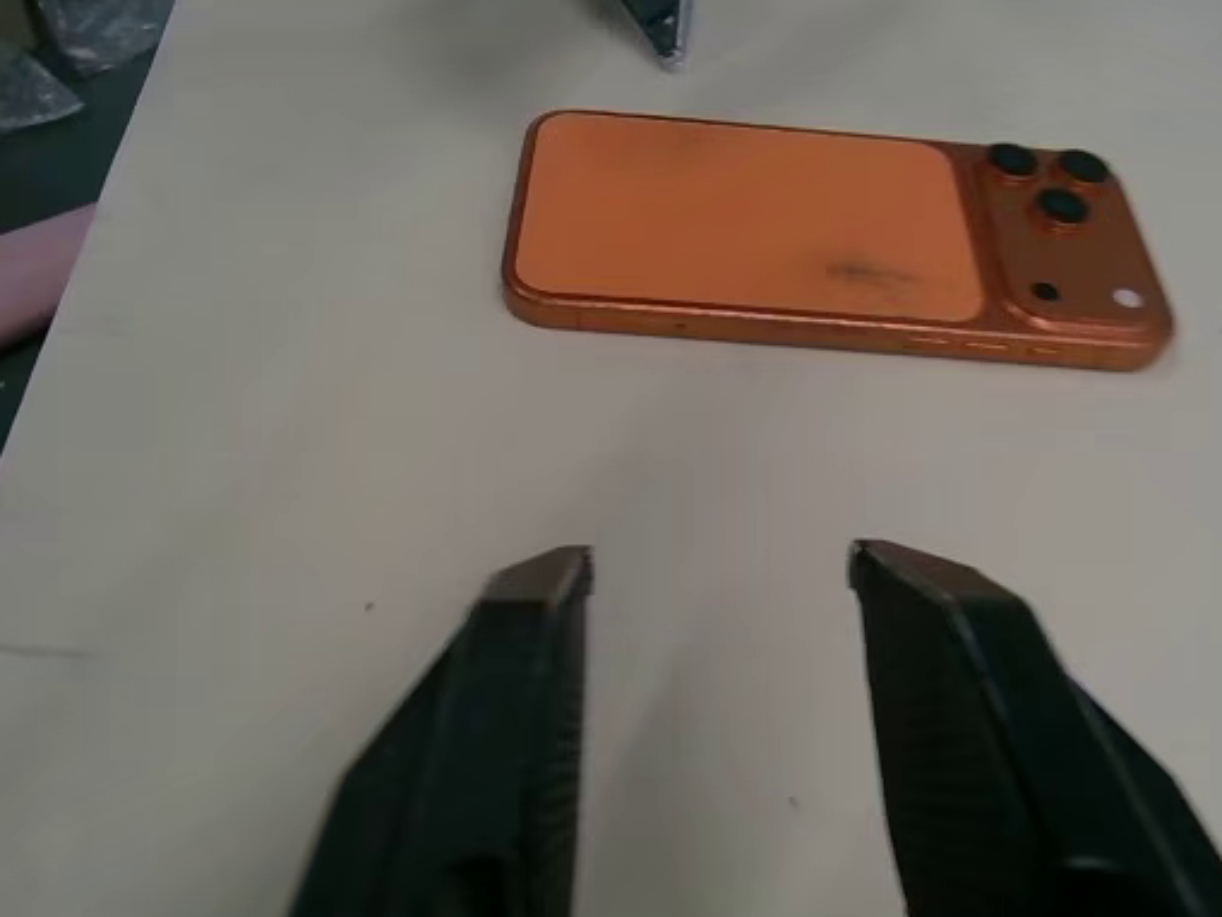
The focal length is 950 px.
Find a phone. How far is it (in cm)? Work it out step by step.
Location: (786, 195)
Opposite edges: (513, 215), (1150, 264)
Size in the image = √((1150 − 513)² + (264 − 215)²) = 639 px
Physical size ≈ 15.0 cm
Distance = focal length × physical size ÷ size in the image = 950 × 15.0 ÷ 639 = 22.3 cm
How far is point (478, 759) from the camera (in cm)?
6.3
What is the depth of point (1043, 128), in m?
0.26
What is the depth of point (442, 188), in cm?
22.9
